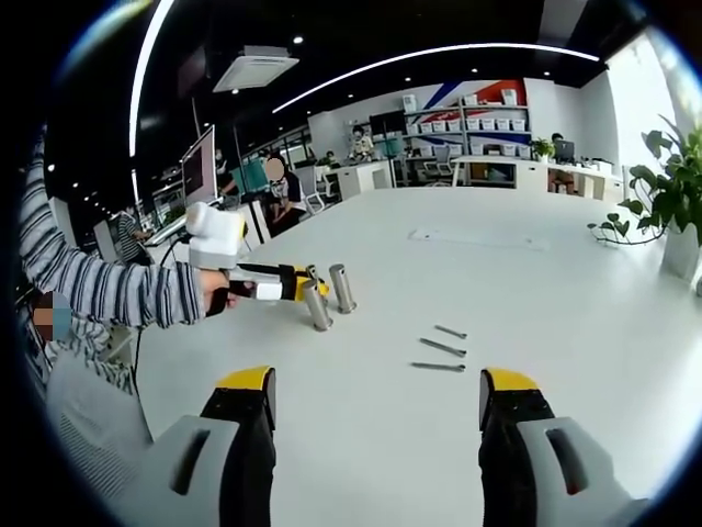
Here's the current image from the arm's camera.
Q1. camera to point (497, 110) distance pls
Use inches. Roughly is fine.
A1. Depth: 138 in.

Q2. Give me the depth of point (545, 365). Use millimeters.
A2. Point (545, 365) sits about 164 mm away.

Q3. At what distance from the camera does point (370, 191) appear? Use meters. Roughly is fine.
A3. Its depth is about 1.11 m.

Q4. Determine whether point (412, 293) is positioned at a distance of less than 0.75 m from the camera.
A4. Yes.

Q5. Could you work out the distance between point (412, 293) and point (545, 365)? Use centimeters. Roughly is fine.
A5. Approximately 20 cm.

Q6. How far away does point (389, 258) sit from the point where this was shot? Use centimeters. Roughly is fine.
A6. About 43 cm from the camera.

